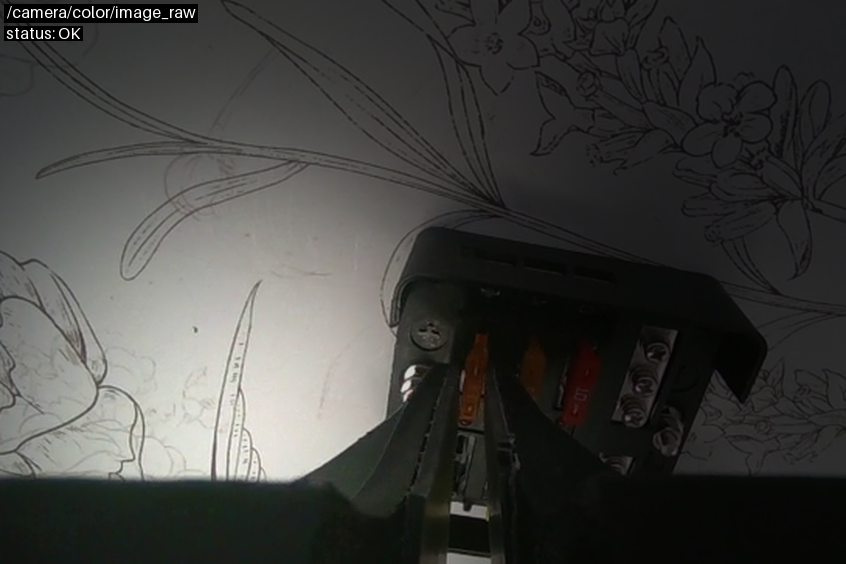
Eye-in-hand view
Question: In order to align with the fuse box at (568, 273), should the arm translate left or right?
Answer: right

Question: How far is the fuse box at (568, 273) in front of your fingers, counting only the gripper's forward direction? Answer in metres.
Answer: 0.021

